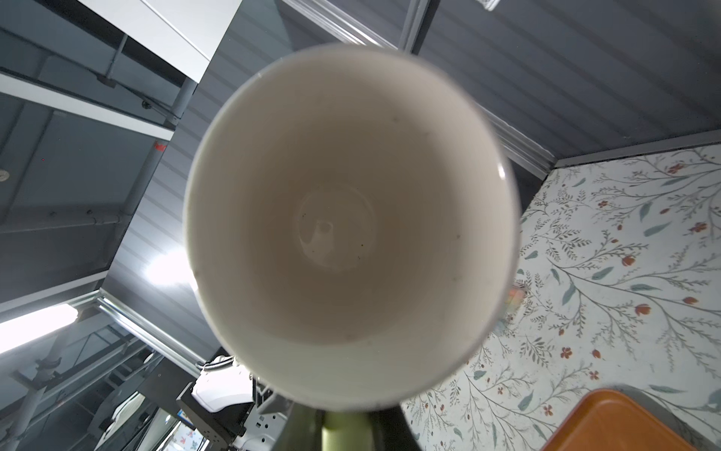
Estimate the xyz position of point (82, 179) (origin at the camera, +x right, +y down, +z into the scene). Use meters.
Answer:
(-2.355, -0.332, 2.238)

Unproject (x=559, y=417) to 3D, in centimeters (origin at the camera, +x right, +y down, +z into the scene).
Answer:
(28.0, 24.4, 33.3)

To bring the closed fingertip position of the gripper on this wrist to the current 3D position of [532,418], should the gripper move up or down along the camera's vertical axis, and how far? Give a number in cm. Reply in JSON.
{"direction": "down", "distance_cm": 21.6}

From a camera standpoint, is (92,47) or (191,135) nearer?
(191,135)

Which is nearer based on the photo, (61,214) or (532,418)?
(532,418)

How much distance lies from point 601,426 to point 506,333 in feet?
0.644

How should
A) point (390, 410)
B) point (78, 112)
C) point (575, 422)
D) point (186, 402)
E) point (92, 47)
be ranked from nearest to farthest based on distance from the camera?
point (390, 410) < point (575, 422) < point (186, 402) < point (78, 112) < point (92, 47)

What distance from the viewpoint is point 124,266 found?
78.7 centimetres

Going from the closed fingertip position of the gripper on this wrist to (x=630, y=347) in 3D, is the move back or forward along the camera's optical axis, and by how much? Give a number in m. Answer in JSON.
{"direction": "forward", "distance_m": 0.211}

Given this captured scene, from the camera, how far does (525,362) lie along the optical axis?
416 mm

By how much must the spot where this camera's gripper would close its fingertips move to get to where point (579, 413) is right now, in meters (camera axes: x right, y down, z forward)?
(0.284, 0.170, 0.212)

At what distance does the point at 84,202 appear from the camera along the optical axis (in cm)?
232.3

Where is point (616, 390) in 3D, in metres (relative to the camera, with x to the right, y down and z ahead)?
(0.316, 0.187, 0.296)

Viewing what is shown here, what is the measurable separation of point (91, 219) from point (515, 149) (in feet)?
10.734

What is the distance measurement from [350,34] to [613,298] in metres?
0.752

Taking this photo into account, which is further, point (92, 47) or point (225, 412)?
point (92, 47)

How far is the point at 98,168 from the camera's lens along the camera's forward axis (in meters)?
2.287

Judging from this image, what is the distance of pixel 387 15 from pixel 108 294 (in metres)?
1.101

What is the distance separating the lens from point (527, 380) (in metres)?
0.396

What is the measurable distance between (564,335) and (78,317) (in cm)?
113.2

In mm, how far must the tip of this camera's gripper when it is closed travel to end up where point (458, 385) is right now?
556

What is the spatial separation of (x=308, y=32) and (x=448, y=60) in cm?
38.3

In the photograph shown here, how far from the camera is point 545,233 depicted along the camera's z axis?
1.739ft

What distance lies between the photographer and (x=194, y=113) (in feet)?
2.391

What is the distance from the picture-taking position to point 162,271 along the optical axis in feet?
2.558

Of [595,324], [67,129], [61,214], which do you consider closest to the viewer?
[595,324]

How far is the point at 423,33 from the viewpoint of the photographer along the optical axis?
548 millimetres
